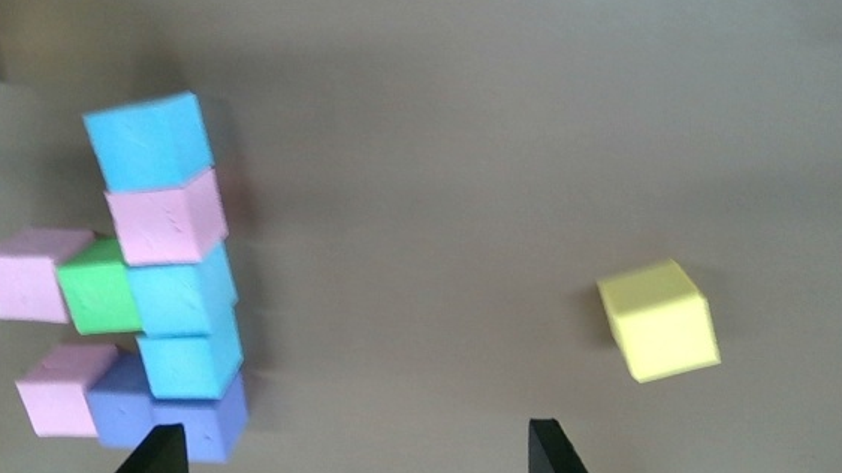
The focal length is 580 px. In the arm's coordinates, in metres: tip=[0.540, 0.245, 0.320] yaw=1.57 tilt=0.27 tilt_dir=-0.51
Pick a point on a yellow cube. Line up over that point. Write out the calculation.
Yellow cube: pixel (657, 312)
Where the gripper would land: (432, 157)
Offset right in the picture ≈ 0.170 m
Offset up in the picture ≈ -0.098 m
Picture right, in the arm's axes = (cos(yaw), sin(yaw)) = (cos(1.57), sin(1.57)) = (0.001, 1.000)
Picture up, in the arm's axes = (-sin(yaw), cos(yaw)) = (-1.000, 0.001)
Move = offset right × picture right + offset up × picture up = 0.170 × (0.001, 1.000) + (-0.098) × (-1.000, 0.001) = (0.098, 0.170) m
Target = tip + move = (0.540, 0.245) + (0.098, 0.170) = (0.638, 0.415) m
Distance to move = √(0.098² + 0.170²) = 0.196 m
Lined up to begin with (within 0.02 m)? 0.196 ≥ 0.02, so no
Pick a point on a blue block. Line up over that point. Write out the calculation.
Blue block: pixel (148, 144)
Where the gripper would land: (432, 157)
Offset right in the picture ≈ -0.203 m
Offset up in the picture ≈ 0.021 m
Picture right, in the arm's axes = (cos(yaw), sin(yaw)) = (cos(1.57), sin(1.57)) = (0.001, 1.000)
Picture up, in the arm's axes = (-sin(yaw), cos(yaw)) = (-1.000, 0.001)
Move = offset right × picture right + offset up × picture up = -0.203 × (0.001, 1.000) + 0.021 × (-1.000, 0.001) = (-0.021, -0.203) m
Target = tip + move = (0.540, 0.245) + (-0.021, -0.203) = (0.519, 0.042) m
Distance to move = √((-0.021)² + (-0.203)²) = 0.204 m
Lined up to begin with (within 0.02 m)? 0.204 ≥ 0.02, so no
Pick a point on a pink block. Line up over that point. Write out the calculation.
Pink block: pixel (20, 264)
Where the gripper would land: (432, 157)
Offset right in the picture ≈ -0.337 m
Offset up in the picture ≈ -0.082 m
Picture right, in the arm's axes = (cos(yaw), sin(yaw)) = (cos(1.57), sin(1.57)) = (0.001, 1.000)
Picture up, in the arm's axes = (-sin(yaw), cos(yaw)) = (-1.000, 0.001)
Move = offset right × picture right + offset up × picture up = -0.337 × (0.001, 1.000) + (-0.082) × (-1.000, 0.001) = (0.082, -0.337) m
Target = tip + move = (0.540, 0.245) + (0.082, -0.337) = (0.622, -0.092) m
Distance to move = √(0.082² + (-0.337)²) = 0.347 m
Lined up to begin with (within 0.02 m)? 0.347 ≥ 0.02, so no
